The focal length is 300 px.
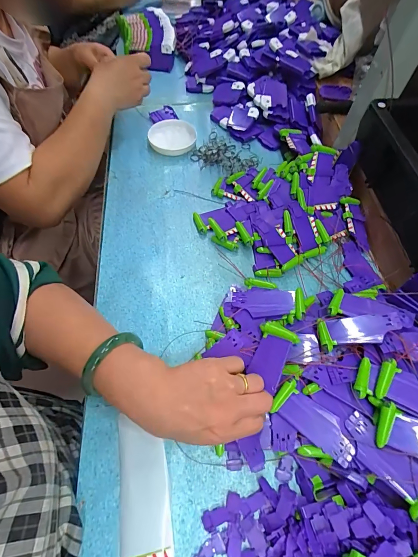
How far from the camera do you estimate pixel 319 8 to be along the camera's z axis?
72.6cm

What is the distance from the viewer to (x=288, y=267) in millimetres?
437

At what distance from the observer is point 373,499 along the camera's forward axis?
28.7 centimetres

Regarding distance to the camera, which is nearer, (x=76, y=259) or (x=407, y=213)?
(x=407, y=213)

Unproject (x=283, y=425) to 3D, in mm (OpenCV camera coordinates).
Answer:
(80, 159, 325)

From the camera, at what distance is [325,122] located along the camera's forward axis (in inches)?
22.19

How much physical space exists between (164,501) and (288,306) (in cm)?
24.9

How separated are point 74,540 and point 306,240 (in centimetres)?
44.1

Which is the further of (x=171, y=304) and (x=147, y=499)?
(x=171, y=304)

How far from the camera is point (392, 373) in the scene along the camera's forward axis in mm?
310

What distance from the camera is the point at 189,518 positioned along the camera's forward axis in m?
0.303

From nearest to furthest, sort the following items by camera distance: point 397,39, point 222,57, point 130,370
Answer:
point 130,370 < point 397,39 < point 222,57

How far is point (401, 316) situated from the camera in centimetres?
34.8

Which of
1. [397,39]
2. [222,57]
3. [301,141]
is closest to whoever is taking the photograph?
[397,39]

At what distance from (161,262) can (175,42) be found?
0.600 meters

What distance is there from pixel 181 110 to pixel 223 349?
0.559 metres

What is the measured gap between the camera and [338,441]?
306mm

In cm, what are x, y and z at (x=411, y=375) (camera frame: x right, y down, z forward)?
(20.7, 9.9, 30.7)

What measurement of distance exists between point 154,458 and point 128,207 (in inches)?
14.76

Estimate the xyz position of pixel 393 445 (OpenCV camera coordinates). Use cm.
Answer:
(17.8, 16.1, 28.9)

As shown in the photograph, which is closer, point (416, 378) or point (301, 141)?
point (416, 378)

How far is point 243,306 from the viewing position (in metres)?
0.386

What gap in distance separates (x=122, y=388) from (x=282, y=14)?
0.863 meters
